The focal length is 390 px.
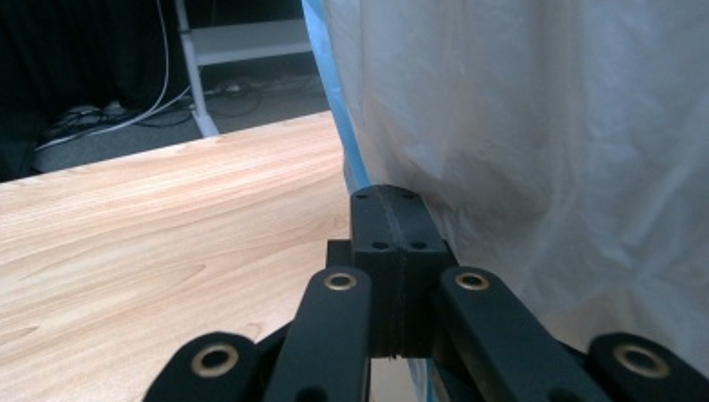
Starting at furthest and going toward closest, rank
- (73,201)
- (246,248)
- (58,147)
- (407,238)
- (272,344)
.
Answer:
(58,147) → (73,201) → (246,248) → (407,238) → (272,344)

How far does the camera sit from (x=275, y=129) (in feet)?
1.375

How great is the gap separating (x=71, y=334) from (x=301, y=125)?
0.924 feet

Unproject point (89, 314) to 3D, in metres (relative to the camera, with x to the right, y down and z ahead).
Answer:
(-0.161, 0.069, 0.233)

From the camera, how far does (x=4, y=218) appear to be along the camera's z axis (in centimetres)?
29.3

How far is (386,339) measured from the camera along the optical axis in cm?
8.5

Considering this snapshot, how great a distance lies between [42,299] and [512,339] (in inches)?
11.26

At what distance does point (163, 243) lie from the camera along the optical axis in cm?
28.1

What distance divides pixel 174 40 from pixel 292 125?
153.4 cm

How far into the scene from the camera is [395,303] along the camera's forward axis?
84 millimetres

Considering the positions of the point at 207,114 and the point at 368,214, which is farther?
the point at 207,114

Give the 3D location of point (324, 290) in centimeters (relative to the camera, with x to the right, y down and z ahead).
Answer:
(-0.5, 1.6, 6.9)

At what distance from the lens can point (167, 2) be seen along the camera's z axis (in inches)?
61.42

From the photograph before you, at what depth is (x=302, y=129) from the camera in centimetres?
42.2

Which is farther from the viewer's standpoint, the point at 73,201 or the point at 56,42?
the point at 56,42

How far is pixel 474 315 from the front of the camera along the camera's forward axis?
0.210ft

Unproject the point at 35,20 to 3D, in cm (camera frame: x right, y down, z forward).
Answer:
(-124.3, -70.2, 148.0)

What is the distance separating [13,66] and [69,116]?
11.74 inches

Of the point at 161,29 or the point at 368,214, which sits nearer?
the point at 368,214

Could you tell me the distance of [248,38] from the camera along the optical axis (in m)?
1.679

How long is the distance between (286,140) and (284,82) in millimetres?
1815

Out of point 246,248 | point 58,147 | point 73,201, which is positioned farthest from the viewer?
point 58,147

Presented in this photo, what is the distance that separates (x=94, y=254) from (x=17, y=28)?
5.727ft
